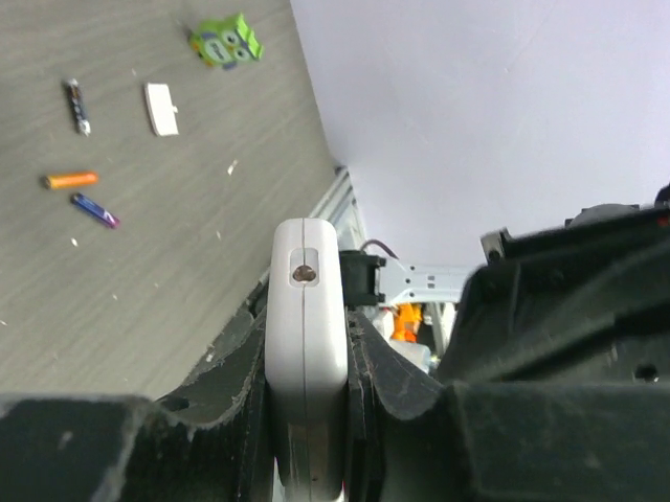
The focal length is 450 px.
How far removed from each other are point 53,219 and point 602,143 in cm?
75.3

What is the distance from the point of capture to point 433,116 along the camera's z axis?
0.775 meters

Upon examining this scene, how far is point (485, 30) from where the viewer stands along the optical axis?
2.225 ft

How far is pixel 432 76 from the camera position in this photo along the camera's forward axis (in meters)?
0.737

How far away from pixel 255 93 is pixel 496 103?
387mm

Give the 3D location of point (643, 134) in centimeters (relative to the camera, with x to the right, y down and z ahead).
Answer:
(46.7, -17.7, 69.0)

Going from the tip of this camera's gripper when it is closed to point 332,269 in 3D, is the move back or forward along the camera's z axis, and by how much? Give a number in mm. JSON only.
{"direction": "back", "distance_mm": 44}

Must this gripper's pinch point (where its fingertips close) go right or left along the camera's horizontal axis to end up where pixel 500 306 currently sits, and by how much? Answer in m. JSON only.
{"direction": "right", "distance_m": 0.082}

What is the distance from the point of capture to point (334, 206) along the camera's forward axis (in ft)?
2.750

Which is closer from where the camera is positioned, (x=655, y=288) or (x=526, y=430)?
(x=526, y=430)

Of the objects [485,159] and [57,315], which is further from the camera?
[485,159]

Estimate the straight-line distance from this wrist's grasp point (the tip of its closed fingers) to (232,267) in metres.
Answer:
0.428

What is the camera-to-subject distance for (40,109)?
34.0 centimetres

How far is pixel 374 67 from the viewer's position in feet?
2.487

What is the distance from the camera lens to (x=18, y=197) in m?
0.324

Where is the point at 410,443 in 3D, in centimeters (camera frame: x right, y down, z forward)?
(0.8, 2.0, 4.8)

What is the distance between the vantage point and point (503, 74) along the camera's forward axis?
27.74 inches

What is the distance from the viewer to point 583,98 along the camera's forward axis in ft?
2.260

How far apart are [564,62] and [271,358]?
743 mm

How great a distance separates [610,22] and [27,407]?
2.584ft

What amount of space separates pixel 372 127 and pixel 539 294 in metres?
0.660

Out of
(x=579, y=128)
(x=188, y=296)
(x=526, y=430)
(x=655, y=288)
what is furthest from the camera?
(x=579, y=128)

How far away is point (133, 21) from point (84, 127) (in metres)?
0.130

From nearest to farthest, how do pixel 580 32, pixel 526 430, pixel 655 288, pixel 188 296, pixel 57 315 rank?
1. pixel 526 430
2. pixel 655 288
3. pixel 57 315
4. pixel 188 296
5. pixel 580 32

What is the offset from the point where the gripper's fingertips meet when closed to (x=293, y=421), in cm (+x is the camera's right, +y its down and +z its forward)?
(-0.2, 1.6, -5.9)

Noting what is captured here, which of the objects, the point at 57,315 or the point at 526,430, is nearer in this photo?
the point at 526,430

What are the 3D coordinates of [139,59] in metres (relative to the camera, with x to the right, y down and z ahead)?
(-0.189, -0.185, 0.429)
